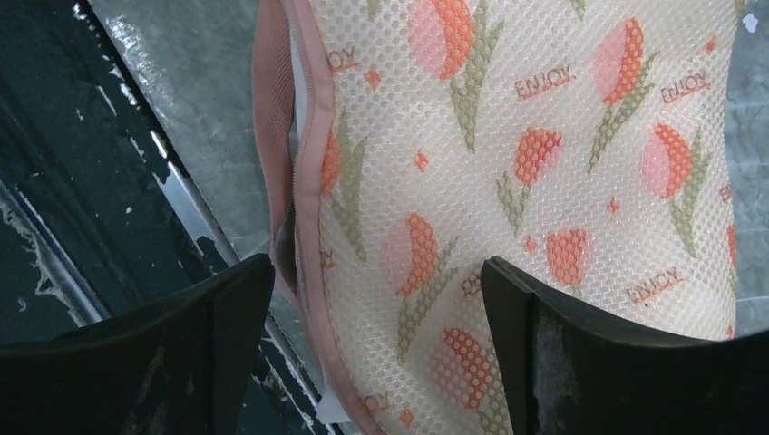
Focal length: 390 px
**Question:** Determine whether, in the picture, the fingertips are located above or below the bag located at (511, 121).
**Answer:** Below.

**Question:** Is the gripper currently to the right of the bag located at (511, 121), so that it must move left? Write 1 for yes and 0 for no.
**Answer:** 0

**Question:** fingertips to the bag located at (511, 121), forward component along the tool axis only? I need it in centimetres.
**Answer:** 3.0 centimetres.

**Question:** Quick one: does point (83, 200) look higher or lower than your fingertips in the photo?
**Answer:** Higher.

